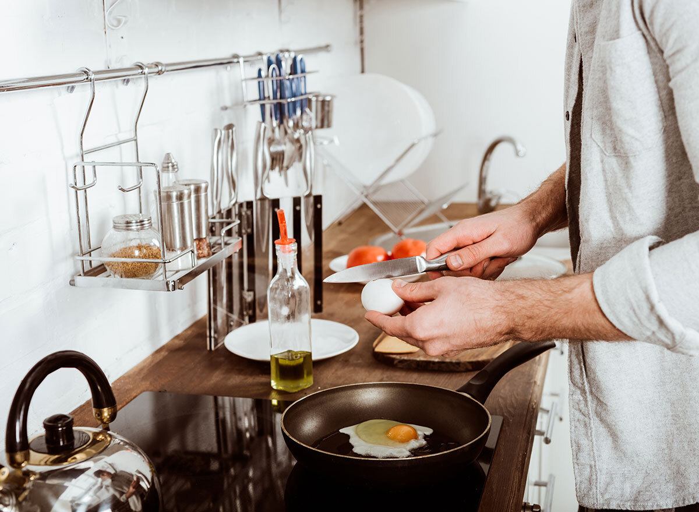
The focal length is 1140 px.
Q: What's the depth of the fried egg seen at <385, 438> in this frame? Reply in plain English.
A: As far as I can tell, the fried egg seen at <385, 438> is 1.44 meters from the camera.
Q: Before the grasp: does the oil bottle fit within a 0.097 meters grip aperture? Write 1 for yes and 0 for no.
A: 1
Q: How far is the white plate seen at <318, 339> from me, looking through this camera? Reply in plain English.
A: From the viewpoint of this photo, the white plate seen at <318, 339> is 1.82 meters away.
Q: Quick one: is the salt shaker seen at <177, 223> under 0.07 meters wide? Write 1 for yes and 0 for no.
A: 1
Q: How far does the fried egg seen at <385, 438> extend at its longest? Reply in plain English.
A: Tip to tip, the fried egg seen at <385, 438> measures about 0.12 meters.
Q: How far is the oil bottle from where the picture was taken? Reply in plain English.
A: In this image, the depth of the oil bottle is roughly 1.64 meters.
